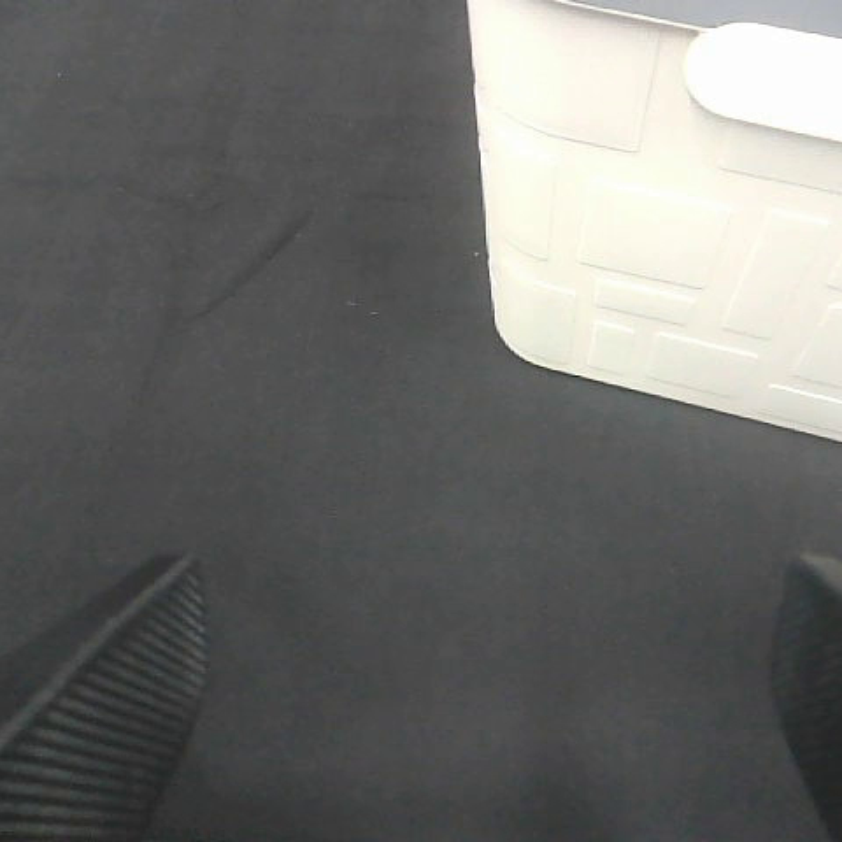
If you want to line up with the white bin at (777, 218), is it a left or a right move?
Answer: I'm going with right.
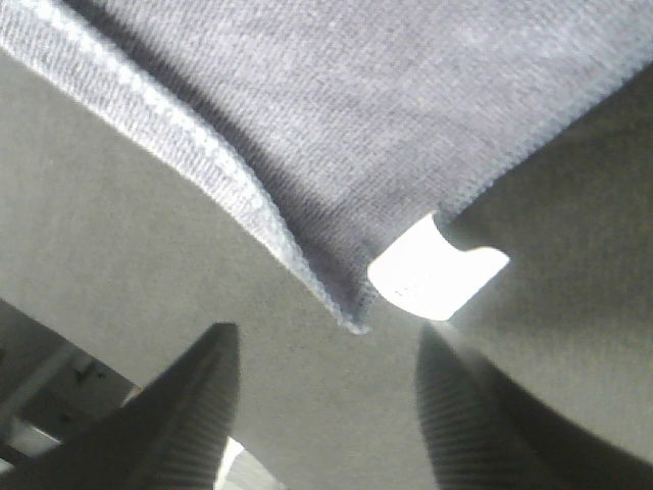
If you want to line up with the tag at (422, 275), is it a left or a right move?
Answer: I'm going with right.
